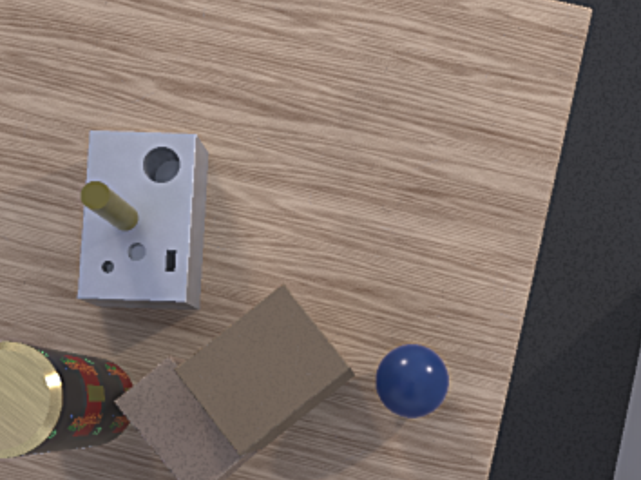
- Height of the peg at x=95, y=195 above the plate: 5 centimeters
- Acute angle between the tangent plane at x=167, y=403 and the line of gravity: 90°
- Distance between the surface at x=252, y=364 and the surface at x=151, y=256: 11 centimeters
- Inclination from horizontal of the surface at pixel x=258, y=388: 0°
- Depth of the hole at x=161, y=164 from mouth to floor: 3 centimeters
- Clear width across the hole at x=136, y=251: 1 centimeter
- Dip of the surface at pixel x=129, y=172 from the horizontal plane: 0°
